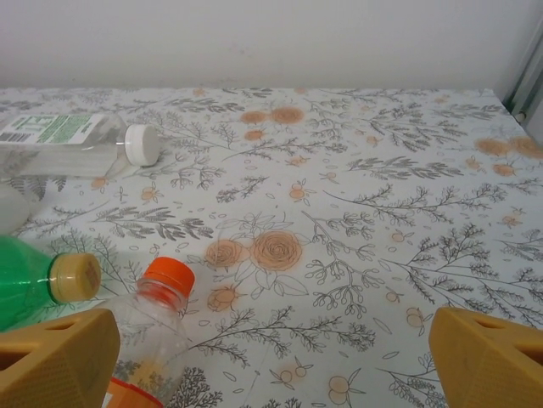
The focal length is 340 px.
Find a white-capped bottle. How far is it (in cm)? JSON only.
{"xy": [40, 144], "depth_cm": 30.7}
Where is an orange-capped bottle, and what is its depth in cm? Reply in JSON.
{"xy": [149, 365], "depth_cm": 16.4}
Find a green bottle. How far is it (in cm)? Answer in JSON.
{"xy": [35, 278], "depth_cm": 20.0}
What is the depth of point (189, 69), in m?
0.503
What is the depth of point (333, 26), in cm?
44.6
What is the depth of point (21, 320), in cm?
21.0
